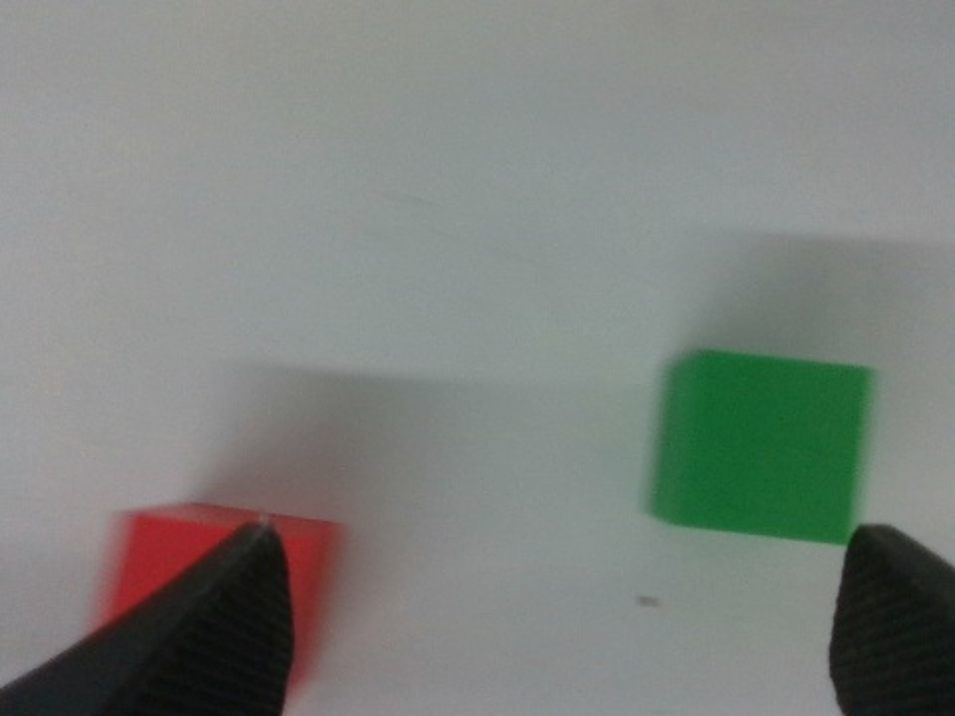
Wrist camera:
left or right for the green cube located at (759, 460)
right
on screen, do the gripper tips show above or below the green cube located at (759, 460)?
below
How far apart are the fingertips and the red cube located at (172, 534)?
150 mm
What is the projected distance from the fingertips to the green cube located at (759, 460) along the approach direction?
120 mm
